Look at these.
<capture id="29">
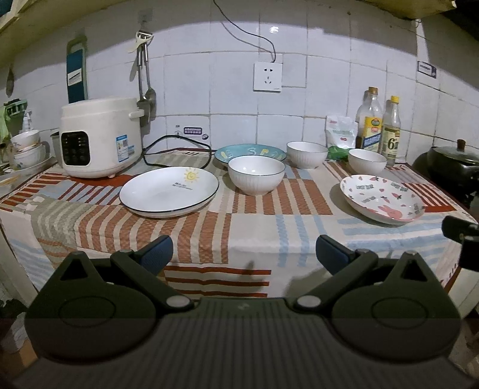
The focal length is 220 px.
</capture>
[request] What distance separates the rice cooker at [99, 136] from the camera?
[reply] 45.3 centimeters.
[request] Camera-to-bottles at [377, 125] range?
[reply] 60.9 centimeters.
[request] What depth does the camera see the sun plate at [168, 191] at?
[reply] 45.8 centimeters.
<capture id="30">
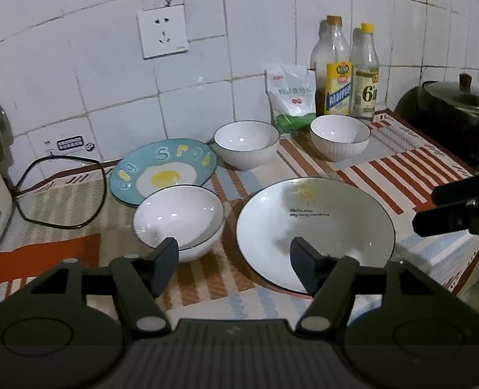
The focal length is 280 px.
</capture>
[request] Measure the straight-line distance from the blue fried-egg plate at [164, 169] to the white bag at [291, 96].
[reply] 30.4 centimeters.
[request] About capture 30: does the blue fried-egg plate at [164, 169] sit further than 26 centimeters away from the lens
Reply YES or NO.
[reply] YES.
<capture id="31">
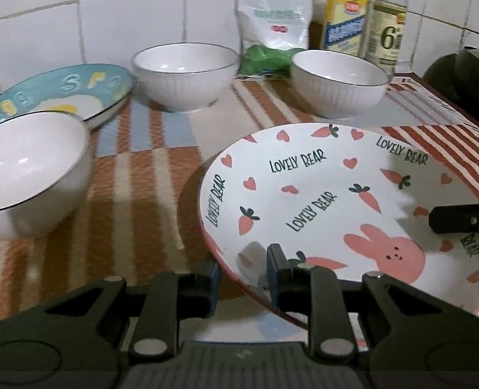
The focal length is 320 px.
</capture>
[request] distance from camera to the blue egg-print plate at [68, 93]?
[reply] 36.5 centimeters.
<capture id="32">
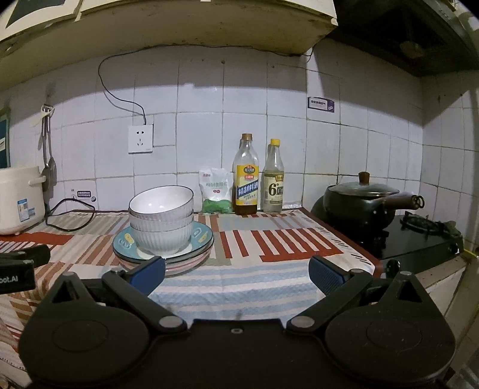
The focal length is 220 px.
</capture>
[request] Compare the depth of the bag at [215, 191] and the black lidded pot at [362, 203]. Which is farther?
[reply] The bag.
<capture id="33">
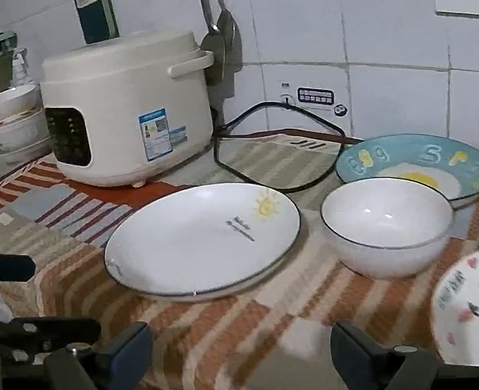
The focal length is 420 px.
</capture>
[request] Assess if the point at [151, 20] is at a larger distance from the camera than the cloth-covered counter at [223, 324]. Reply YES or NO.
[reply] YES.
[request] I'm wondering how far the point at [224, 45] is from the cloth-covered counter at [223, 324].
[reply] 48.3 centimeters.
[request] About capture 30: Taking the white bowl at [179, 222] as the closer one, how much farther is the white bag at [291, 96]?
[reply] 17.9 centimeters.
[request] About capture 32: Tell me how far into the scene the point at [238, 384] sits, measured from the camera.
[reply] 3.7 centimeters.
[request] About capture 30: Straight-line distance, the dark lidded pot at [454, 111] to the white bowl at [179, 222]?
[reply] 65.2 centimeters.
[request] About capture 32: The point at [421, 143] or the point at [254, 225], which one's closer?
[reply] The point at [254, 225].
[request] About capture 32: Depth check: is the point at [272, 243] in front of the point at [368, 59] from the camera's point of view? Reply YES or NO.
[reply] YES.
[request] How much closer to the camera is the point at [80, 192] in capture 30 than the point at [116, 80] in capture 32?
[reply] 11.1 centimeters.
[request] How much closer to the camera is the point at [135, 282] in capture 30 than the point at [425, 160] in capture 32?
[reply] 76.7 centimeters.
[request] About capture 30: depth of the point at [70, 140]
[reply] 50.0 centimeters.
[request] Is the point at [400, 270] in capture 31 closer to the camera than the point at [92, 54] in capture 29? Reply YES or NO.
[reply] YES.
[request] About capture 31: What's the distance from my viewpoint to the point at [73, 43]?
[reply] 37.1 centimeters.
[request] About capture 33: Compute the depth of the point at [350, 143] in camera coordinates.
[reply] 63.3 centimeters.
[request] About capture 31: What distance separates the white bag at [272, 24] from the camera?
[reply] 40.6 centimeters.
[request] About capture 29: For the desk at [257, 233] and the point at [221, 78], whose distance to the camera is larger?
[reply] The point at [221, 78].
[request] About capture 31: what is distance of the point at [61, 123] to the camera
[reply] 21.9 centimeters.
